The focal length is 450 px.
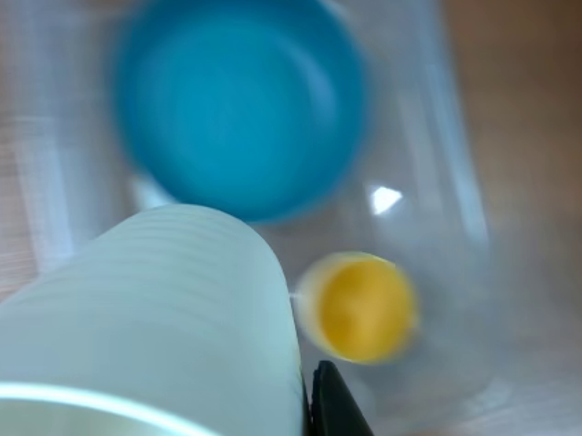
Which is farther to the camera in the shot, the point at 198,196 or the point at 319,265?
the point at 319,265

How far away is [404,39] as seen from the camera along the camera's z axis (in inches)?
17.90

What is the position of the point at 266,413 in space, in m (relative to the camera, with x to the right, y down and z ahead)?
(-0.004, 0.030, 0.069)

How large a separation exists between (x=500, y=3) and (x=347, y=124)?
0.261 m

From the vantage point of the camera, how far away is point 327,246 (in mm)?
418

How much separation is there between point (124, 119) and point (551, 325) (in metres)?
0.455

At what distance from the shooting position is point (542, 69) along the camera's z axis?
482 mm

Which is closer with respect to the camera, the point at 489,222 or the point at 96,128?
the point at 96,128

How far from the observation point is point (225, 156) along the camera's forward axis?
38.6cm

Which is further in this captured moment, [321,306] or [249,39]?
[249,39]

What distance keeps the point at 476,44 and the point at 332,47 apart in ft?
0.636

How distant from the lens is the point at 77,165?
0.388 metres

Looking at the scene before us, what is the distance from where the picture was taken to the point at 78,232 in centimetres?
38.2

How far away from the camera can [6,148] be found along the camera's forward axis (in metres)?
0.379

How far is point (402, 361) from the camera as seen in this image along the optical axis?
0.420 m

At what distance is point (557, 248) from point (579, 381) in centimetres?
14.2

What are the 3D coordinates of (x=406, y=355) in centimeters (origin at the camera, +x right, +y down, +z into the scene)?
(11.1, 13.2, 42.1)
